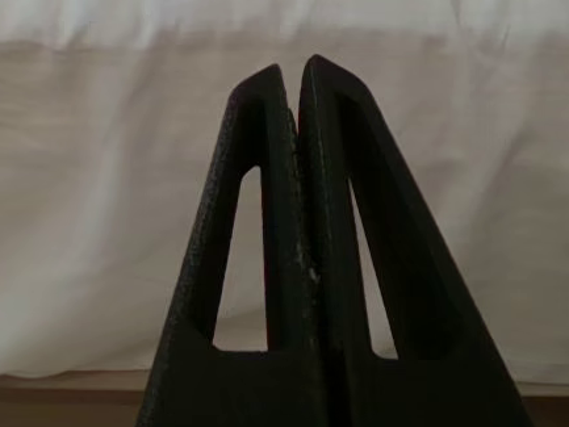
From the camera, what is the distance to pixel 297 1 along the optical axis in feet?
1.124

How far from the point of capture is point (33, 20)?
338mm

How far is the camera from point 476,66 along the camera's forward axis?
13.80 inches

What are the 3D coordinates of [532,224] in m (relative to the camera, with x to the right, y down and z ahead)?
(0.110, 0.004, 0.394)

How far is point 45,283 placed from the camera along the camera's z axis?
0.407m

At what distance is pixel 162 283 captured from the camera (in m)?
0.409

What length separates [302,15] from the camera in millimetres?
342

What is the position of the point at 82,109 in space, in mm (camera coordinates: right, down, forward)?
(-86, -44, 355)

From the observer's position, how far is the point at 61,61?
343mm

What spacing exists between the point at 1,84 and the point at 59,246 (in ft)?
0.276

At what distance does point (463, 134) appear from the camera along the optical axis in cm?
36.5

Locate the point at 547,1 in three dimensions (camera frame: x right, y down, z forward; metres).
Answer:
(0.106, -0.086, 0.348)

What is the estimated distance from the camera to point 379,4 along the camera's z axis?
0.345m
